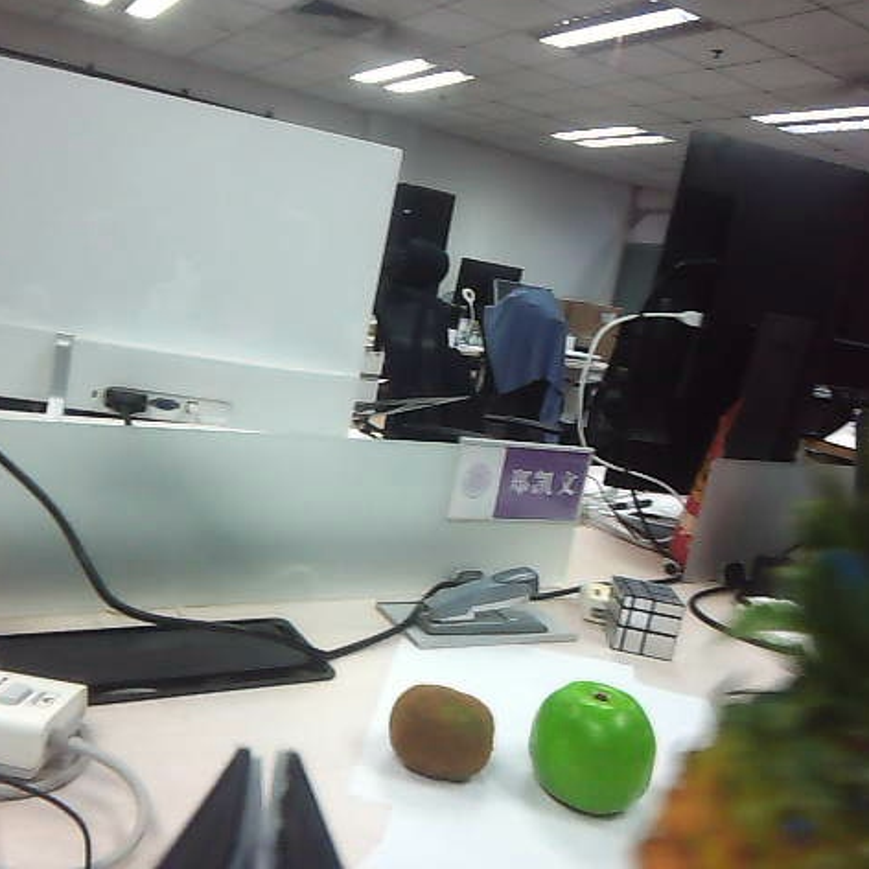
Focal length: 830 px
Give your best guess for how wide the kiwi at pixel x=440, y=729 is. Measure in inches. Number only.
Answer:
2.6
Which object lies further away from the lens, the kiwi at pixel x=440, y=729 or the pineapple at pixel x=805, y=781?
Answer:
kiwi
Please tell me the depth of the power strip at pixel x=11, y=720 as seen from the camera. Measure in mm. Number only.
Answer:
470
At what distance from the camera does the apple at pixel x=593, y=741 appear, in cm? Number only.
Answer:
52.6
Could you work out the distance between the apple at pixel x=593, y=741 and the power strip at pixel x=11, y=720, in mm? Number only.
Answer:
348
